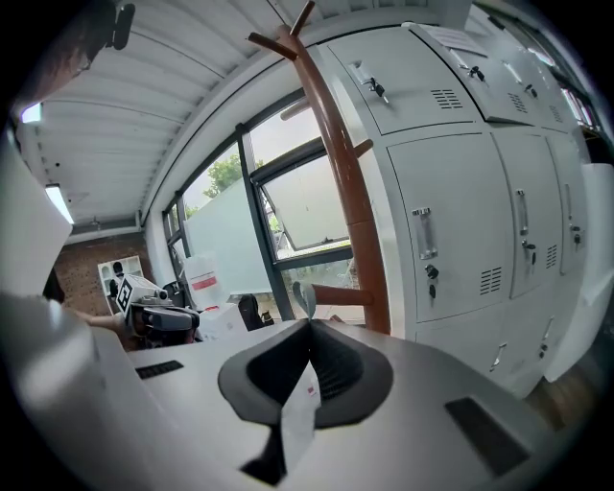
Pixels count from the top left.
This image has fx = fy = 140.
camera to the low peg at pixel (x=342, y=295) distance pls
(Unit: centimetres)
13.4 cm
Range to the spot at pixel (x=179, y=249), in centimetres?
237.8 cm
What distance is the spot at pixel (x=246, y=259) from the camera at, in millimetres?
1513 mm
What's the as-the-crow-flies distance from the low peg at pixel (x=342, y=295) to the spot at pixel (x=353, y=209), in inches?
3.7 in
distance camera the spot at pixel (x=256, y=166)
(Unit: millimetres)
1378 mm
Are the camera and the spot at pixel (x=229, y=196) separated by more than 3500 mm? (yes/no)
No
